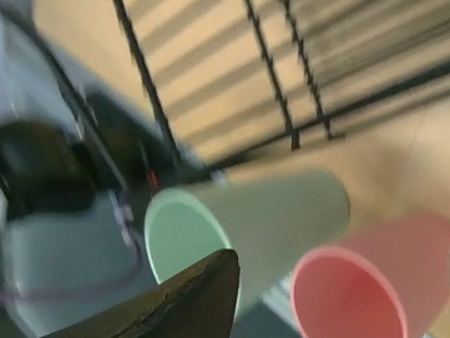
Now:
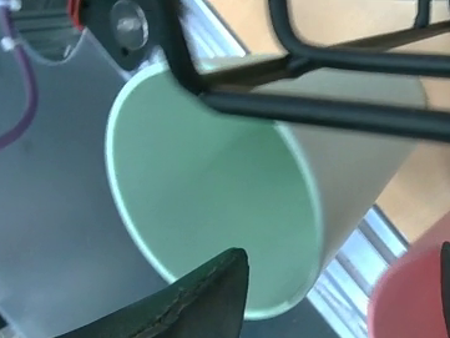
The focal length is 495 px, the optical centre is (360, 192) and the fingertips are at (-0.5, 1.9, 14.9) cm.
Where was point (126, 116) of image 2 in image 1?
[156, 226]
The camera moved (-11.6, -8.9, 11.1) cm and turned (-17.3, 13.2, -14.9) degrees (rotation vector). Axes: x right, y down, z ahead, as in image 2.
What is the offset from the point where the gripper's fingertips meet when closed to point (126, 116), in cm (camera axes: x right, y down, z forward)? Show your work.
Match in image 1: (156, 226)
Lens distortion: small
Corrected for the turn = (156, 226) rotated by (17.3, -13.2, 14.9) degrees = (12, -12)
Shift in y = -12 - 116 = -128 px
Pixels from centre = -12 - 192 = -204 px
Depth = (focal length × move down - pixels from centre × move ahead) / shift = (495 × (-8.9) - (-204) × 11.1) / (-128) = (-4405.5 - (-2264.4)) / (-128) = -2141.1 / (-128) = 16.7 cm
Right of the camera = (x - centre x) × depth / focal length = (126 - 360) × 16.7 / 495 = -7.9 cm
Down from the camera = (y - centre y) × depth / focal length = (116 - 192) × 16.7 / 495 = -2.6 cm
Offset = (right, down, depth) - fingertips = (-7.9, -2.6, 16.7) - (-0.5, 1.9, 14.9) = (-7.4, -4.5, 1.8) cm
Between the fingers? no
